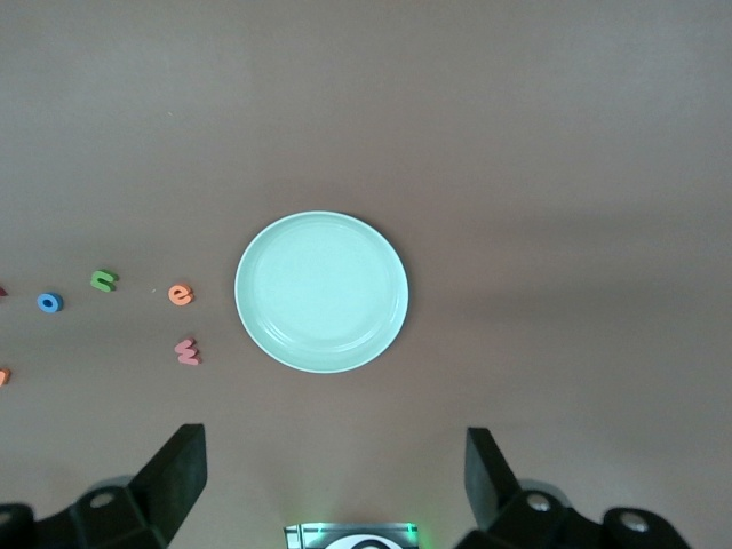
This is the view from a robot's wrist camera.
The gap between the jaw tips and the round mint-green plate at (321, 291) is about 15 inches.
